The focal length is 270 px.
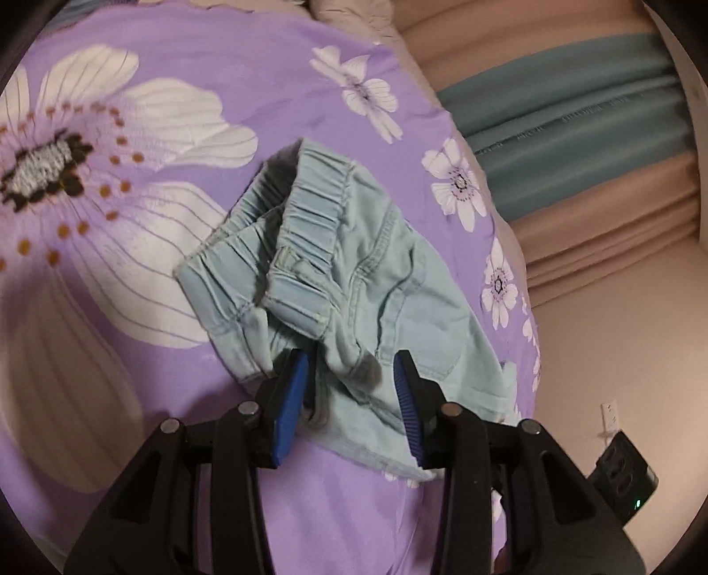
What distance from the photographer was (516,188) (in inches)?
47.74

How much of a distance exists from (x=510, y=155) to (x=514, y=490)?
1.498 meters

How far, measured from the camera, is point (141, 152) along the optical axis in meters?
0.085

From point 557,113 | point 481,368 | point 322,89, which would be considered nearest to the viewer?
point 481,368

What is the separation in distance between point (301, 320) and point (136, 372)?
0.226 feet

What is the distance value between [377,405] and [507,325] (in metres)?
0.692

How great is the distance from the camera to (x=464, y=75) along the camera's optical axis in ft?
3.056

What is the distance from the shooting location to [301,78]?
24.1 centimetres

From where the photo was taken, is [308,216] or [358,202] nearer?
[308,216]

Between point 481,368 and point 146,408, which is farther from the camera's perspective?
point 481,368

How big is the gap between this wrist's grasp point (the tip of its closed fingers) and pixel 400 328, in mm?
47

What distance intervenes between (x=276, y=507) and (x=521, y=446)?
0.100 m

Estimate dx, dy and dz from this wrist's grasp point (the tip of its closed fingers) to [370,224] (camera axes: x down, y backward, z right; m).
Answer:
(-0.071, -0.018, 0.009)

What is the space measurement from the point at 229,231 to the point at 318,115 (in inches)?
7.77

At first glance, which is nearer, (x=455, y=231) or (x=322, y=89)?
(x=322, y=89)

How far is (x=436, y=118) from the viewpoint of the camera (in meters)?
0.526

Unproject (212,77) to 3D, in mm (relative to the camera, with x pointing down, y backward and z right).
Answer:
(-155, -131, -105)

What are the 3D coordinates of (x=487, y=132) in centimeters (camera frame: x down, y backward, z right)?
(-78.5, -107.3, 66.3)

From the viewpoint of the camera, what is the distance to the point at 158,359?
7.7cm

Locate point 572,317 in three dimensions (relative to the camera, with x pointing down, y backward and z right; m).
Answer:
(0.188, -1.361, 1.433)

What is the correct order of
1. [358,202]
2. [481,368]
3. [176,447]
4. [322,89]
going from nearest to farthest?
1. [176,447]
2. [358,202]
3. [481,368]
4. [322,89]

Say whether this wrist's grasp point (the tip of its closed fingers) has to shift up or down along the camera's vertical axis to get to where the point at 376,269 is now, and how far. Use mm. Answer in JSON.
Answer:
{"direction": "up", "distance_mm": 46}

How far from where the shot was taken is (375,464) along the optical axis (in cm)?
13.8

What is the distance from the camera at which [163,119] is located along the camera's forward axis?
97mm

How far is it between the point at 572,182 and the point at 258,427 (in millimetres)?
1690

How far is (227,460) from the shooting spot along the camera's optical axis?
0.052 metres

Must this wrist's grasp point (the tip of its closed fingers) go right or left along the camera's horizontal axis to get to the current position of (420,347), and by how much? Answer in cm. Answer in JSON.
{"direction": "right", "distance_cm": 4.5}
